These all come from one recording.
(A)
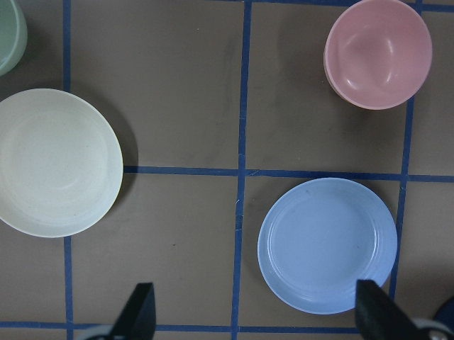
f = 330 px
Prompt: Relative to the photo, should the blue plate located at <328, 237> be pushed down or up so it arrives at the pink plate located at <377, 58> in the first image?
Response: up

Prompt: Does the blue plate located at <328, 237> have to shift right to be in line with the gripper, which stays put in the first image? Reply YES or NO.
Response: NO

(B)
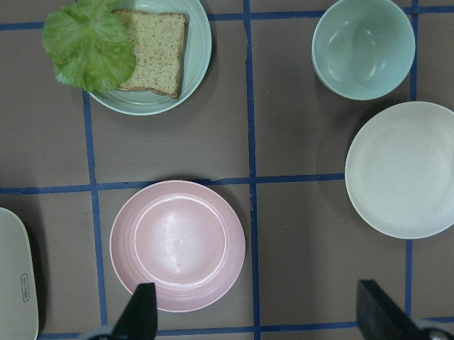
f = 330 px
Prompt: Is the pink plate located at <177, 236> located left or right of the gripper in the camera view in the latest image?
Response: left

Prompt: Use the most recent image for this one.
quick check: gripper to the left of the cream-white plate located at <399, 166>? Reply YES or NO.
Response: YES

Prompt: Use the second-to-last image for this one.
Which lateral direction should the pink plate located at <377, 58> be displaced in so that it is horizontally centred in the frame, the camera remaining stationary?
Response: left

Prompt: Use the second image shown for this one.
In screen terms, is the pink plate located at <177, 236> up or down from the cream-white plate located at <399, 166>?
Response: down

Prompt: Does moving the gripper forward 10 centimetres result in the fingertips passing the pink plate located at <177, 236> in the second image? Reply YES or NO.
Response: NO

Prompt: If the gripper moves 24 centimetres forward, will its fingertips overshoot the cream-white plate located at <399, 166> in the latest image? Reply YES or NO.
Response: NO

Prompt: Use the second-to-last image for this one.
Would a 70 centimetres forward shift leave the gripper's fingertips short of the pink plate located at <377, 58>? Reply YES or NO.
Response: NO

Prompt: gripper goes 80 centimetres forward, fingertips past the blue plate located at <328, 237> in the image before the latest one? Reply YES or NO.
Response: YES

